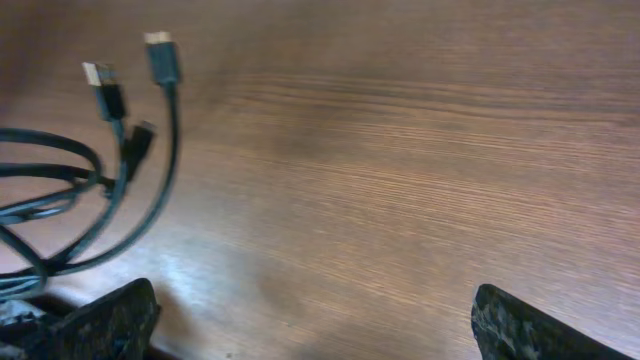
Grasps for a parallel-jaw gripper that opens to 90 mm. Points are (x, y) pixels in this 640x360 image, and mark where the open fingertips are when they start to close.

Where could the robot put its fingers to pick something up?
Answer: [[151, 195], [177, 212]]

